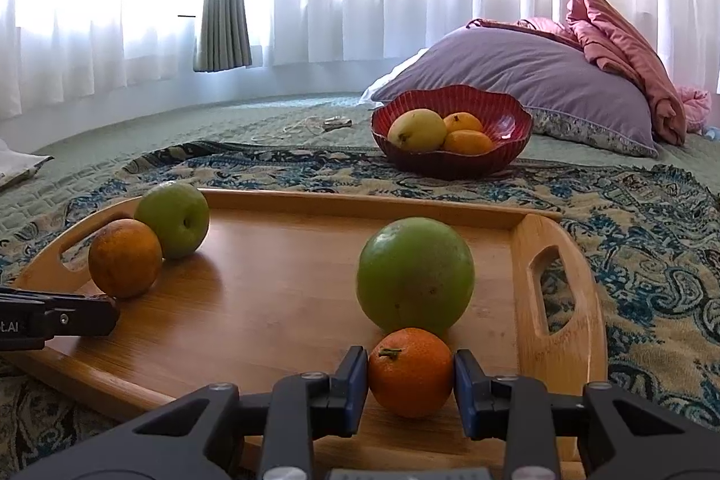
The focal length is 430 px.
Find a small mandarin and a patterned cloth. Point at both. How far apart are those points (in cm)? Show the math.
Small mandarin: at (411, 372), depth ≈ 12.9 cm
Patterned cloth: at (702, 289), depth ≈ 25.3 cm
Gap across the image ≈ 20.8 cm
Depth gap = 25.3 − 12.9 = 12.4 cm
Total distance = √(gap across the image² + depth gap²) = √(20.8² + 12.4²) = 24.2 cm
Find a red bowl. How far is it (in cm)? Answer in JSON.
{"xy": [451, 130], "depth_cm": 55.5}
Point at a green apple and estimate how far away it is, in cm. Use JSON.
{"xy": [174, 219], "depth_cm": 26.0}
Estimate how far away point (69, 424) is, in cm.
14.2
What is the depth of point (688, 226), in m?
0.377
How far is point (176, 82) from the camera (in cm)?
146.7
